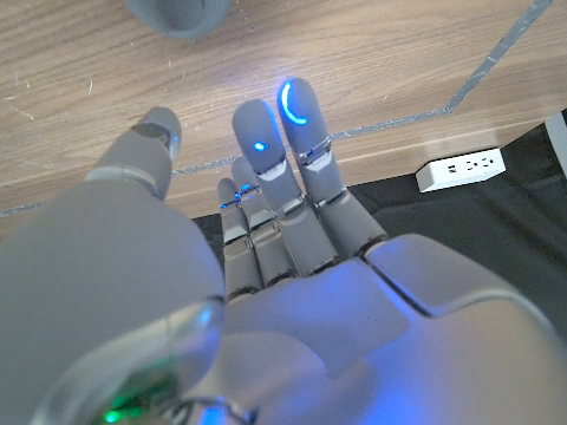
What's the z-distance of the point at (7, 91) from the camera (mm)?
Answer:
197 mm
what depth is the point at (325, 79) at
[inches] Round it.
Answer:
10 in
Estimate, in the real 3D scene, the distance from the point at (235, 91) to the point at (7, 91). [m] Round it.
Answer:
0.17 m
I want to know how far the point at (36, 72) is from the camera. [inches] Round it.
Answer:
7 in
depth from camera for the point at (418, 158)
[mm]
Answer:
517 mm
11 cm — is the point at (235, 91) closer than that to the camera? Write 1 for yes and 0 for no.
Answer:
0
